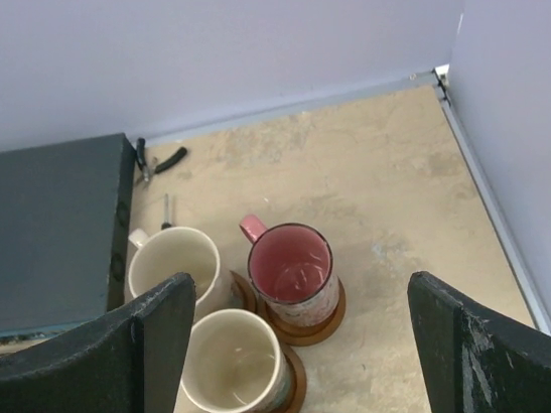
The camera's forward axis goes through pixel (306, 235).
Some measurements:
### Relative to the camera, what is the 3D location of the cream mug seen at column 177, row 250? Give three values in centimetres along the axes x right, y down, z forward.
(-13.7, 1.6, 46.6)

